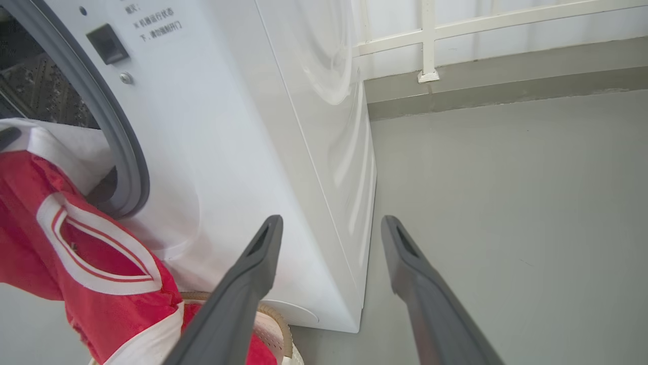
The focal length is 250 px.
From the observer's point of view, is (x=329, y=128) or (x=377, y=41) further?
(x=377, y=41)

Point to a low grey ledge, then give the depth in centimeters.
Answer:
(506, 76), 84.8 centimeters

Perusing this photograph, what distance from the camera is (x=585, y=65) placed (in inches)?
30.57

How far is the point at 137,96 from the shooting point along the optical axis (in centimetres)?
19.0

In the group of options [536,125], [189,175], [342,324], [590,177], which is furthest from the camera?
[536,125]

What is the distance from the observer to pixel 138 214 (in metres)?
0.324

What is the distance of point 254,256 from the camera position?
3.36 inches

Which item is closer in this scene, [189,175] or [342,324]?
[189,175]

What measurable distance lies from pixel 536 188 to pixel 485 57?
2.413 feet

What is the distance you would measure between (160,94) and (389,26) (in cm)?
102.8

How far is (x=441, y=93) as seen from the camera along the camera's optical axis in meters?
0.887

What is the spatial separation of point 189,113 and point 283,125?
0.066 meters

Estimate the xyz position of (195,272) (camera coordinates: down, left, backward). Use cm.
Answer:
(10.3, 19.1, -37.0)

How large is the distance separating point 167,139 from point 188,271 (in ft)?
0.757

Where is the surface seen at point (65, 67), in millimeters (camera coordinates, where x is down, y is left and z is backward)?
(-105, 198, -179)

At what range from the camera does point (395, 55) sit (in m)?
1.014

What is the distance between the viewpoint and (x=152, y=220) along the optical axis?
0.328 meters

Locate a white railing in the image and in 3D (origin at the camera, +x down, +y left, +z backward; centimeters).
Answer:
(428,40), at (-59.6, -38.0, -88.9)

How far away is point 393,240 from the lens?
0.302 feet
